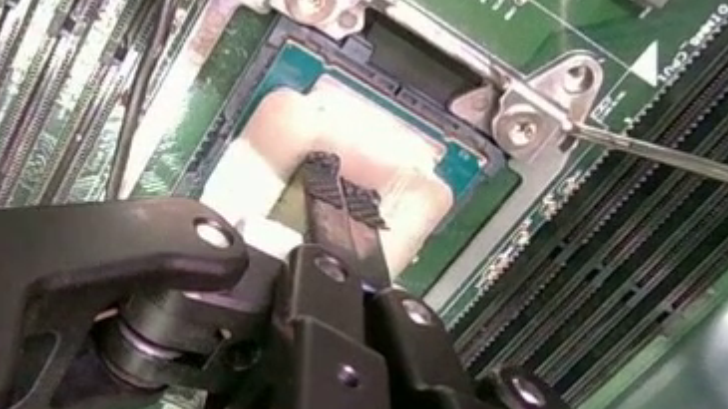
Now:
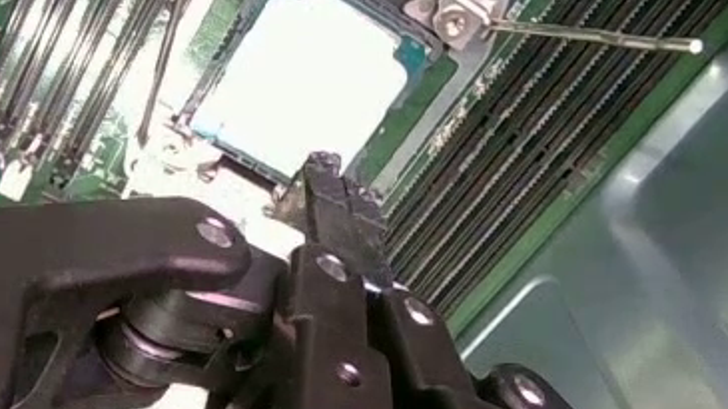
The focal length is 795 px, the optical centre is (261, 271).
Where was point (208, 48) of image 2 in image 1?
[181, 156]
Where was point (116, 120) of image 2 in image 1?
hidden
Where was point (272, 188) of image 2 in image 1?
hidden
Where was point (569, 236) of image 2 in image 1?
[659, 390]
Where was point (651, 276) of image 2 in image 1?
out of view
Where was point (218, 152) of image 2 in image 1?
hidden
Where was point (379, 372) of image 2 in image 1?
on the gripper
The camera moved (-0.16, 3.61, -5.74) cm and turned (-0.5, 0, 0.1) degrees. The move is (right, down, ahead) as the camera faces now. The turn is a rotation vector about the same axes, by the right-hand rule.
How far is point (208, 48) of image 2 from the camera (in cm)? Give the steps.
In image 1: (181, 156)
Lens distortion: small
With the camera's turn undone = (181, 156) rotated by (0.5, 0, -0.1) degrees = (181, 149)
Parallax in y = 149 - 48 = 101 px
Pixels from centre = 149 - 271 = -122 px
Depth = (focal length * move down - pixels from centre * move ahead) / parallax = (795 * 3.61 - (-122) * (-5.74)) / 101 = (2869.95 - 700.28) / 101 = 2169.67 / 101 = 21.5 cm
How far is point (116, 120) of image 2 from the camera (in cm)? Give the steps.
In image 1: hidden, so can't triangulate
Depth by eye ≈ 22.5 cm
